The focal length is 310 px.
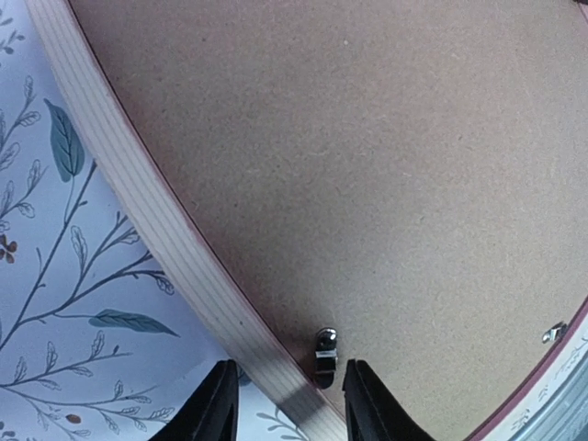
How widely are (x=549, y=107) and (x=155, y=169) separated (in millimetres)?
191

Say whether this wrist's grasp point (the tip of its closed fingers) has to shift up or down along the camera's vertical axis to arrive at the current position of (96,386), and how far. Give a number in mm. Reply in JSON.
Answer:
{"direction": "down", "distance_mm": 18}

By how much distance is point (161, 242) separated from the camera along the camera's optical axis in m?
0.08

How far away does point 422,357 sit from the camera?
11.6cm

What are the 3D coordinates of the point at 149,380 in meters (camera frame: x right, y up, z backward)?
(-0.056, -0.065, -0.103)

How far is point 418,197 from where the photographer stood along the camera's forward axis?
0.11 meters

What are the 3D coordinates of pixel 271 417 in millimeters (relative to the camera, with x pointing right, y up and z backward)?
(-8, -85, -113)

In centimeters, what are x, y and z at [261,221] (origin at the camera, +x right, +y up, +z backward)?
(-1.0, -0.2, -10.2)

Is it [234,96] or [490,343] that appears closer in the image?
[234,96]

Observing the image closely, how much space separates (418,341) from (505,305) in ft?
0.17

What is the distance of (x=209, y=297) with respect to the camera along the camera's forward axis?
8.7cm

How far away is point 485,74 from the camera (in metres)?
0.12

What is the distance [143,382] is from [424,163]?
13.9 cm

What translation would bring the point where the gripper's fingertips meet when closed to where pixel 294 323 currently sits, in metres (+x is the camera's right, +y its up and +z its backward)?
(0.001, 0.014, -0.012)

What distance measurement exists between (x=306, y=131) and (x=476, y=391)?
0.15 metres

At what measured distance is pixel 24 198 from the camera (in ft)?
0.30

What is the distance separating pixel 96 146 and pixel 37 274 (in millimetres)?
58

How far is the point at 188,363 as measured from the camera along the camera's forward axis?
4.17 inches

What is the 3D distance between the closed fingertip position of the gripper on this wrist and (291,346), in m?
0.01

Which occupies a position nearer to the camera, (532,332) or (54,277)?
(54,277)

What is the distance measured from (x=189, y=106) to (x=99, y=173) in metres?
0.04

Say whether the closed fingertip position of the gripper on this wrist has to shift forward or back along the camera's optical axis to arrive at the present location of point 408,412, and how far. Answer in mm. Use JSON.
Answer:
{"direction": "forward", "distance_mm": 25}

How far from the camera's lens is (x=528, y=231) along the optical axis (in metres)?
0.12

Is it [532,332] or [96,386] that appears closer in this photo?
[96,386]

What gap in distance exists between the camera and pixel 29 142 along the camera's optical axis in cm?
9.0
